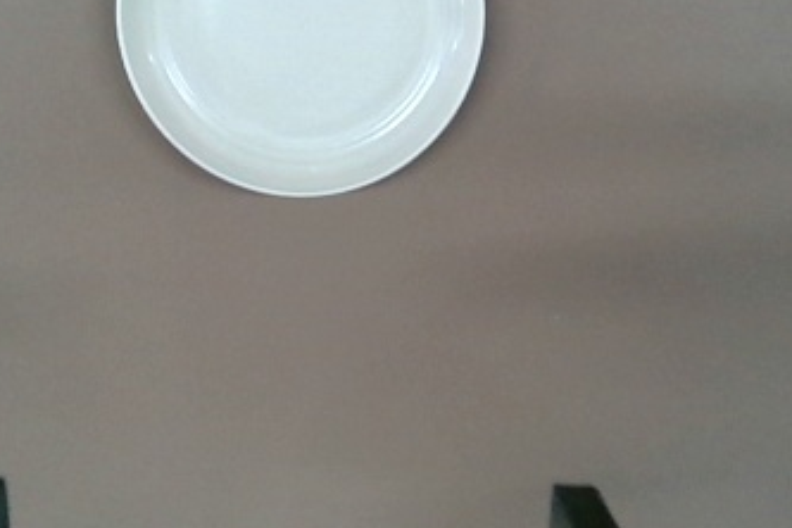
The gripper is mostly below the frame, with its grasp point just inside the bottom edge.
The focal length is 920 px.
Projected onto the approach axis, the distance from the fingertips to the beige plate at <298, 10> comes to 37cm.
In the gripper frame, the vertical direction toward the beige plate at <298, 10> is up.
